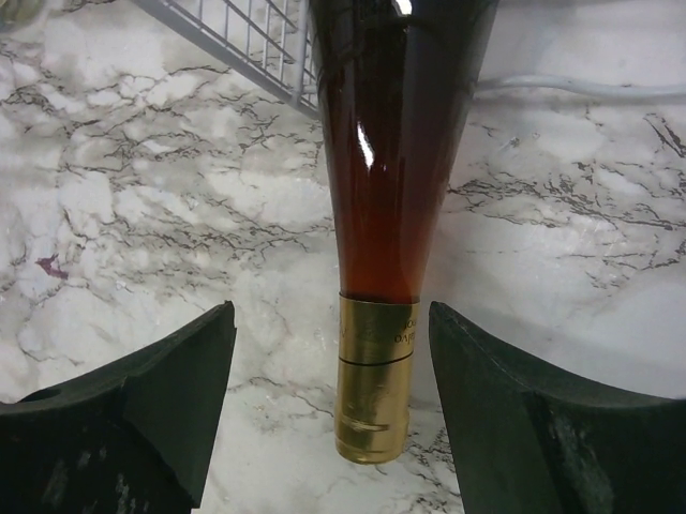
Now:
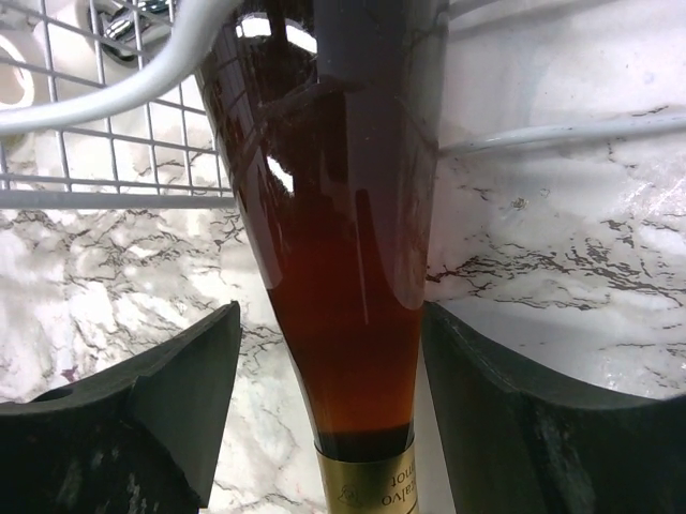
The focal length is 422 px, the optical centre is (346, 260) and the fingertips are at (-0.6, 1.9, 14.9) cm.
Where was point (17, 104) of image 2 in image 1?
out of view
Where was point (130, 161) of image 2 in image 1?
[160, 59]
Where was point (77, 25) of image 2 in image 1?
out of view
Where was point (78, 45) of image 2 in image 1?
out of view
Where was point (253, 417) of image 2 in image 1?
[250, 307]
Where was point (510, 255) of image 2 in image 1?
[502, 181]
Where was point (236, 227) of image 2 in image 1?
[264, 134]
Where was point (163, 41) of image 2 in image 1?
out of view
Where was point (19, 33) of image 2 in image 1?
out of view
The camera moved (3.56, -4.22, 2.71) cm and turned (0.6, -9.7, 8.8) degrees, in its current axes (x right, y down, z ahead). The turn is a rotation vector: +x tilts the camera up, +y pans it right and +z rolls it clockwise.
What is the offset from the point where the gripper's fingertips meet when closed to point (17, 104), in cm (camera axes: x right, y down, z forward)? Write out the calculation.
Match in image 1: out of view, so can't triangulate
Depth ≈ 18.2 cm
Right of the camera ≈ -14.4 cm
Down from the camera ≈ -6.8 cm
Offset = (right, down, depth) − fingertips = (-14.4, -6.8, 18.2) − (-0.6, 1.9, 14.9) = (-13.8, -8.7, 3.3) cm
Between the fingers? no
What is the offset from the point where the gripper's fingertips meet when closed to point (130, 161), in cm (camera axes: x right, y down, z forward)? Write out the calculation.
Match in image 1: (160, 59)
Lens distortion: small
Without the rotation = (160, 59) rotated by (-0.6, 9.7, -8.8) degrees = (215, 100)
Shift in x = 215 − 130 = 85 px
Pixels from centre = 215 − 346 = -131 px
Depth = (focal length × move right − pixels from centre × move ahead) / shift = (422 × 3.56 − (-131) × 2.71) / 85 = (1502.32 − (-355.01)) / 85 = 1857.33 / 85 = 21.9 cm
Right of the camera ≈ -11.4 cm
Down from the camera ≈ -5.2 cm
Offset = (right, down, depth) − fingertips = (-11.4, -5.2, 21.9) − (-0.6, 1.9, 14.9) = (-10.8, -7.1, 7.0) cm
Between the fingers? no
